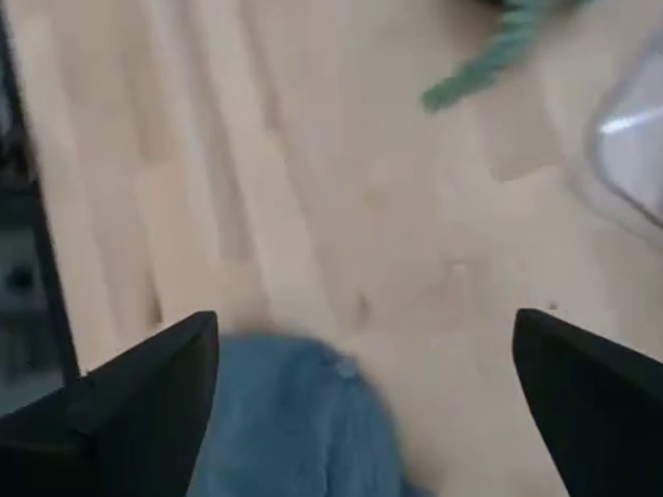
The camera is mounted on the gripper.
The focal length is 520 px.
From the camera, point 239,286 is more distant than point 641,105 by 67 millimeters.
The distance from the camera to point 467,97 comes out to 377 millimeters.
The range from the camera to point 258,452 is 364 millimeters.
The depth of point 71,33 is 463 millimeters.
Measured from the camera, point 183,192 is 432 millimeters away.
In camera coordinates, point 150,196 has a depth of 440 millimeters.
Measured point to point, point 150,196 and point 641,105 are 377 millimeters apart.
Point 258,452 and point 71,33 are 403 millimeters apart.
